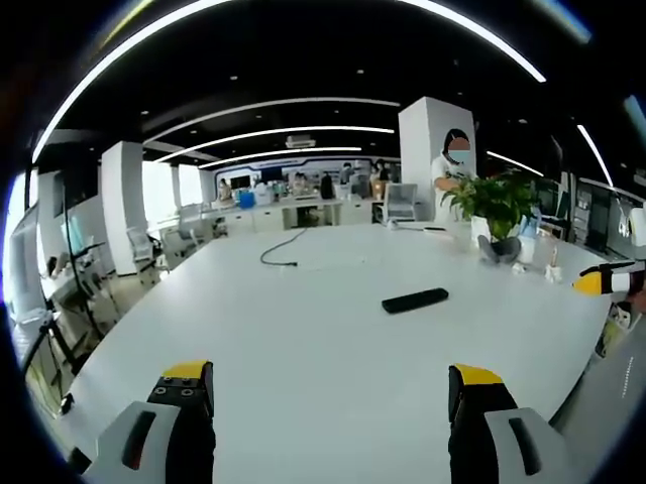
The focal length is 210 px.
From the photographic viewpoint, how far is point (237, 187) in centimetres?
420.0

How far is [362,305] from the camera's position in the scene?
409mm

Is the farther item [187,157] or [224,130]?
[187,157]

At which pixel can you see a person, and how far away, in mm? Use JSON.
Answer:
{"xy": [451, 172], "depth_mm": 1262}

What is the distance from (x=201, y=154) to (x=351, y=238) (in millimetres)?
5188

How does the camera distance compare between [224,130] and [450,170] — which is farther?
[224,130]

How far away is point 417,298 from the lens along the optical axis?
1.306 feet

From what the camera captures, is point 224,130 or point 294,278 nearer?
point 294,278

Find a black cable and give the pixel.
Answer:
(265, 262)

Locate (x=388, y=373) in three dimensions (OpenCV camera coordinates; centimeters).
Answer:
(7.0, 14.9, 24.3)

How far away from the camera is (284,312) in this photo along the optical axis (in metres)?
0.397

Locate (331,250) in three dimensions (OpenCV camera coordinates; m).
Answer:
(-0.008, -0.029, 0.743)

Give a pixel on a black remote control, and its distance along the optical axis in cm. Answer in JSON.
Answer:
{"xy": [416, 300], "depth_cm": 39.3}

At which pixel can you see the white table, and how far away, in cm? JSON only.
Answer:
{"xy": [302, 334], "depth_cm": 33.2}

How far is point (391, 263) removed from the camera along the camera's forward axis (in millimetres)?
598

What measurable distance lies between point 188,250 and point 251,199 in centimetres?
128.2

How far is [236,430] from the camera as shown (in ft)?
0.519

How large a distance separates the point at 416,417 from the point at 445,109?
3.473m

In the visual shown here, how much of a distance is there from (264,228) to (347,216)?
3.399ft

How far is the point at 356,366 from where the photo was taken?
0.261 meters

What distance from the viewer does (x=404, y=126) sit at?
2.913m
